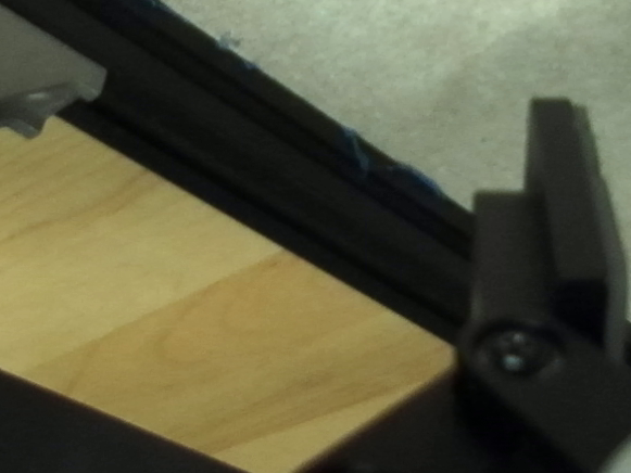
Could you figure out which of point column 377, row 469 and point column 126, row 229 is farther away? -> point column 126, row 229
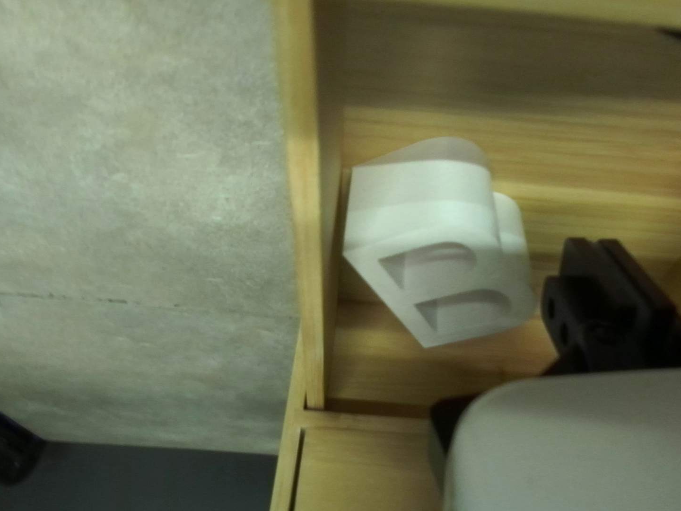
Could you figure out which of point column 113, row 284 and point column 317, row 274 is farther away? -> point column 113, row 284
